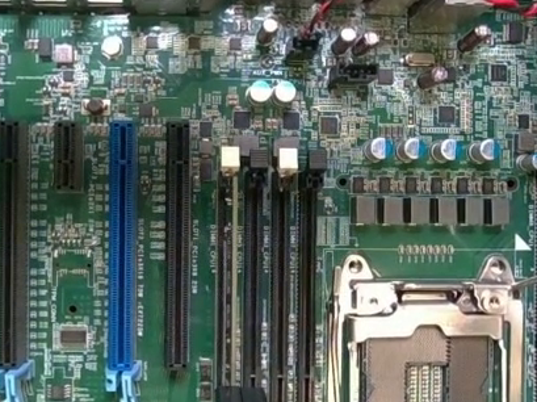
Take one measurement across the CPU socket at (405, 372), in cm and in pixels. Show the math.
Real size ≈ 7.6 cm
Edges: (330, 372), (523, 374)
Size in pixels = √((523 − 330)² + (374 − 372)²) = 193 px
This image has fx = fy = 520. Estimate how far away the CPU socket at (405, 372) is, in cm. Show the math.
Distance from the camera = focal length × real size / size in pixels = 520 × 7.6 / 193 = 20.5 cm
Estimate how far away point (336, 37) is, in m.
0.196
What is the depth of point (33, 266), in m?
0.196
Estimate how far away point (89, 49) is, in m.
0.198
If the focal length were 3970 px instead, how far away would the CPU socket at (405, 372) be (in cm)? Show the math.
Distance from the camera = focal length × real size / size in pixels = 3970 × 7.6 / 193 = 156.3 cm
